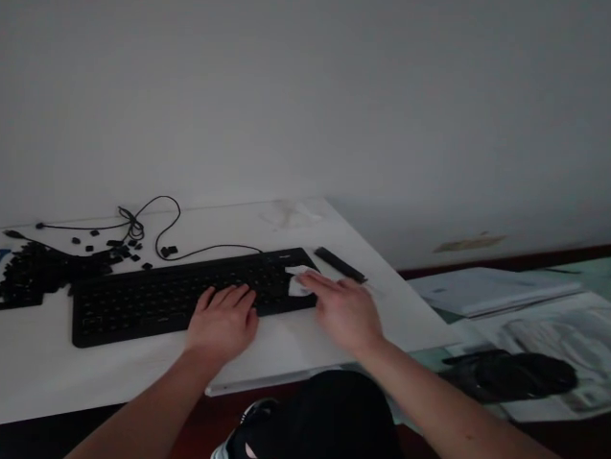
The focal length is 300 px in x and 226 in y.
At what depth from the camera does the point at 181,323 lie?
0.415 metres

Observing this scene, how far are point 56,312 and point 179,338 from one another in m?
0.206

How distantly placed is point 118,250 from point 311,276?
351mm

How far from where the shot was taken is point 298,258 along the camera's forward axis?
0.573 metres

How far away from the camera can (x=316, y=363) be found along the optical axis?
43.5cm

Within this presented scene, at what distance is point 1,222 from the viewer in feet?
1.458

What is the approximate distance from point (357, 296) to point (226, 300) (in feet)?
0.586

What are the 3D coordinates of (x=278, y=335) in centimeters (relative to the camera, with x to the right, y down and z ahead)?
(-3.9, 20.6, 44.9)

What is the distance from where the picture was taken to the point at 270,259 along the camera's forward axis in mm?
558

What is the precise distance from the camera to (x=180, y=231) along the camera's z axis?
0.575m

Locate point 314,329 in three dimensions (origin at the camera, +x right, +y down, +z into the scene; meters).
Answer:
(0.010, 0.193, 0.467)

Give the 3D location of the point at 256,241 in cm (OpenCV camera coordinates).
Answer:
(-9.3, 3.2, 59.4)

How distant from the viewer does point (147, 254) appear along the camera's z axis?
0.504 meters

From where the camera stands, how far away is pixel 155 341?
389mm

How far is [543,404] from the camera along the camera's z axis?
708mm
